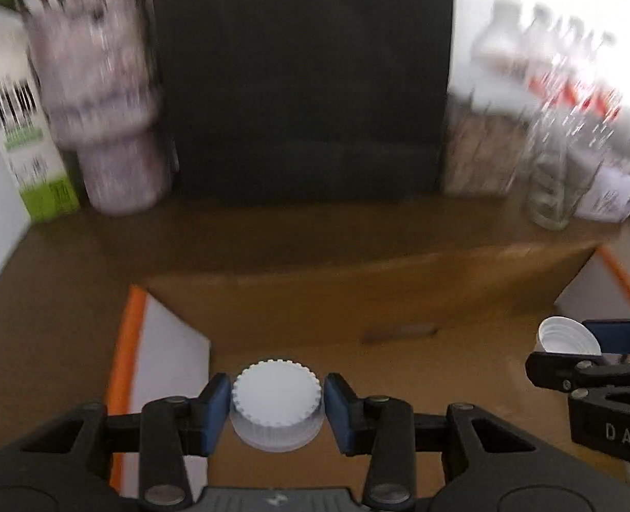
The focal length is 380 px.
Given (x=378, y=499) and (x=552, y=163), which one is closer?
(x=378, y=499)

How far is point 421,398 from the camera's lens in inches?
8.96

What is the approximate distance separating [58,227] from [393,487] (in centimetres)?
44.9

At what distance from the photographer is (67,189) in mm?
379

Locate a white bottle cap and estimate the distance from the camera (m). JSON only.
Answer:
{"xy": [276, 406], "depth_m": 0.134}

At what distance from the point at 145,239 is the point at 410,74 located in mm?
293

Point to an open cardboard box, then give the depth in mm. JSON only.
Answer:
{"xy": [385, 293], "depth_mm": 244}

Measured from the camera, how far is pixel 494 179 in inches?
14.98

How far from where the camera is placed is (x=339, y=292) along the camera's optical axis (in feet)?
0.769

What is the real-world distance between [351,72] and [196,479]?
1.059 feet

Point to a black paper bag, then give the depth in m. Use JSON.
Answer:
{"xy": [302, 72], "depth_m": 0.306}

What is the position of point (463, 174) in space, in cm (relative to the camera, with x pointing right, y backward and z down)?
(15.8, -37.8, -8.8)

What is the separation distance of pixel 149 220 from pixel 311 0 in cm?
26.8

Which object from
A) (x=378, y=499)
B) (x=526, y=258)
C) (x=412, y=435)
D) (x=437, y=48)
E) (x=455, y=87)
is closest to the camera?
(x=378, y=499)

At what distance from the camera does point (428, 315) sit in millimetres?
268

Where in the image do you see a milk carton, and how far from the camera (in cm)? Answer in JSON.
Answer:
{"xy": [25, 139], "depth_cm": 32.1}

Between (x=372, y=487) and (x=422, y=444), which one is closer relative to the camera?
(x=372, y=487)

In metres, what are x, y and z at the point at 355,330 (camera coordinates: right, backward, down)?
(0.029, -0.263, 0.051)

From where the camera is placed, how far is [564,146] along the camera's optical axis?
1.234 feet

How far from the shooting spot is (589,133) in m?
0.380

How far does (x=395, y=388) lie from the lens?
0.765ft
